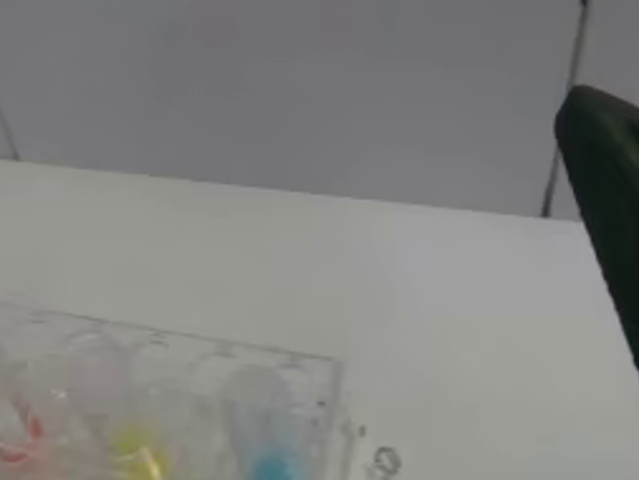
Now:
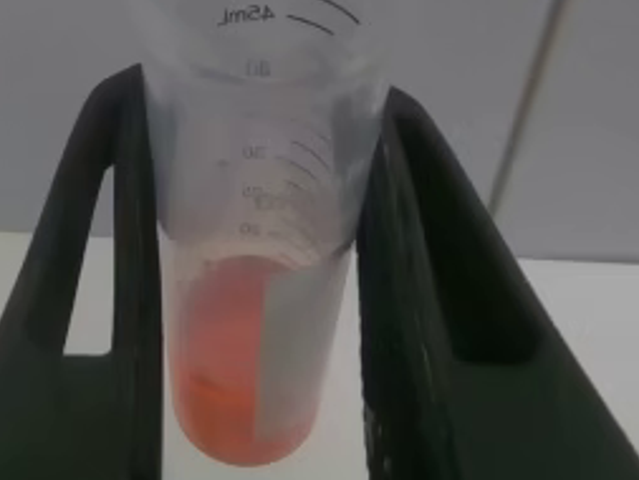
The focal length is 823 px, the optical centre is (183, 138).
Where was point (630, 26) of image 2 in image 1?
[623, 39]
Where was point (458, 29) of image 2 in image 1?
[485, 41]
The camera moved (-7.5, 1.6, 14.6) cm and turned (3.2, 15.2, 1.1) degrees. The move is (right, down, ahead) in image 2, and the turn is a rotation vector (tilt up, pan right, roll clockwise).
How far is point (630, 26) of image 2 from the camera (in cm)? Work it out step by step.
In image 1: (623, 39)
Lens distortion: small
Without the rotation = (623, 39) rotated by (-3.2, -15.2, -1.1) degrees = (369, 87)
Disparity in x = 369 - 630 = -261 px
Pixels from centre = 369 - 183 = 186 px
Depth = (focal length · move right - pixels from centre · move ahead) / disparity = (823 · (-7.5) - 186 · 14.6) / (-261) = (-6172.5 - 2715.6) / (-261) = -8888.1 / (-261) = 34.1 cm
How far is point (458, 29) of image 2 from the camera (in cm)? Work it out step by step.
In image 1: (485, 41)
Lens distortion: small
Without the rotation = (485, 41) rotated by (-3.2, -15.2, -1.1) degrees = (252, 88)
Disparity in x = 252 - 458 = -206 px
Pixels from centre = 252 - 183 = 69 px
Depth = (focal length · move right - pixels from centre · move ahead) / disparity = (823 · (-7.5) - 69 · 14.6) / (-206) = (-6172.5 - 1007.4) / (-206) = -7179.9 / (-206) = 34.9 cm
